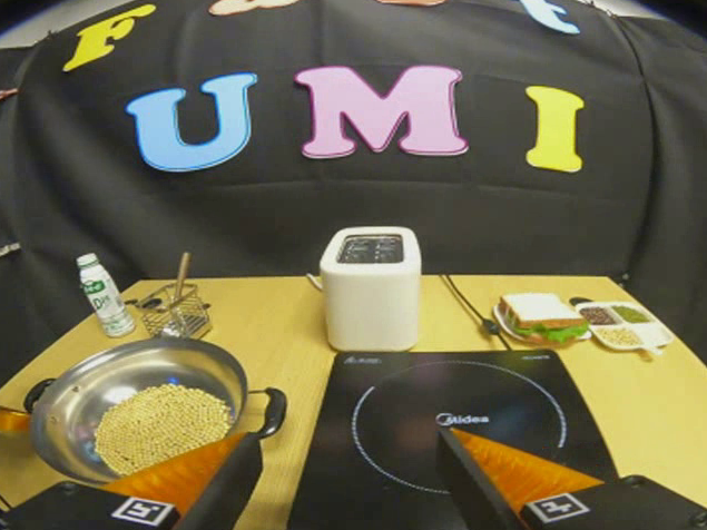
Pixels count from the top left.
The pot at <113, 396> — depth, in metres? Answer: 0.299 metres
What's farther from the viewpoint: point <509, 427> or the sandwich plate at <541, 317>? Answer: the sandwich plate at <541, 317>
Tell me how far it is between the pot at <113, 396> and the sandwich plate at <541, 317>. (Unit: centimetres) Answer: 56.5 centimetres
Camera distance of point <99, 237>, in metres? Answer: 0.771 metres
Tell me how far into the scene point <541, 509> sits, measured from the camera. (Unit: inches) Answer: 2.1 inches
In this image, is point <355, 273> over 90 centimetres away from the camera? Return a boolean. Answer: false
